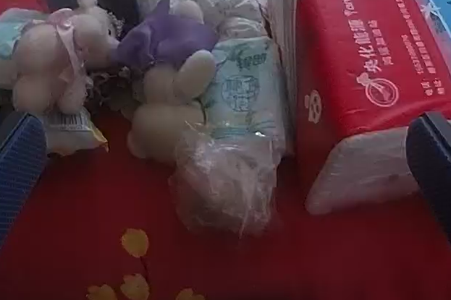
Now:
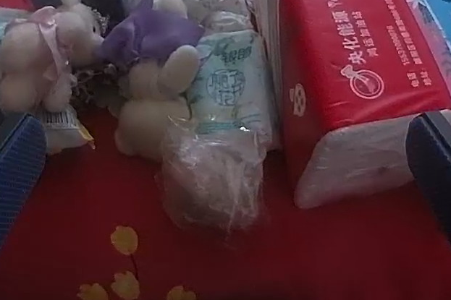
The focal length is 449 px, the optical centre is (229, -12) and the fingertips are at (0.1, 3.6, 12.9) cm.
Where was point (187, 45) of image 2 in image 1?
[203, 50]
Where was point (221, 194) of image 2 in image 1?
[235, 199]
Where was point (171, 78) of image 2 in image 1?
[186, 83]
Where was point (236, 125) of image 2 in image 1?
[250, 130]
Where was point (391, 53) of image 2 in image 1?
[406, 62]
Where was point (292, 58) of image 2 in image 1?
[307, 66]
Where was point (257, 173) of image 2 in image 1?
[271, 178]
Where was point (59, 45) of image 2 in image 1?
[76, 47]
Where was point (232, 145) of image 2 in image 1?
[247, 150]
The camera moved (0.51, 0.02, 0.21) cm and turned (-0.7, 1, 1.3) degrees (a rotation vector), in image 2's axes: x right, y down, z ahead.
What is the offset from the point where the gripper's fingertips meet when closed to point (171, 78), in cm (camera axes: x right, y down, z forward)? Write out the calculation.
In image 1: (186, 83)
Lens distortion: small
With the camera's turn undone = (186, 83) rotated by (0.7, -1, -1.3) degrees = (180, 78)
Parallax in x = 180 − 171 = 9 px, too small to triangulate
Estimated depth ≈ 24.6 cm
Right of the camera ≈ -3.3 cm
Down from the camera ≈ 5.1 cm
Offset = (right, down, depth) − fingertips = (-3.3, 5.1, 24.6) − (0.1, 3.6, 12.9) = (-3.4, 1.5, 11.7) cm
Is that point where the fingertips would close? no
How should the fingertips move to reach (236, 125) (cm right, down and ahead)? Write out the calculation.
In image 1: (250, 130)
Lens distortion: small
With the camera's turn undone = (250, 130) rotated by (0.7, -1, -1.3) degrees = (245, 123)
Parallax in x = 245 − 236 = 9 px, too small to triangulate
Estimated depth ≈ 23.9 cm
Right of the camera ≈ 0.4 cm
Down from the camera ≈ 7.6 cm
Offset = (right, down, depth) − fingertips = (0.4, 7.6, 23.9) − (0.1, 3.6, 12.9) = (0.3, 4.0, 11.0) cm
Is that point where the fingertips would close? no
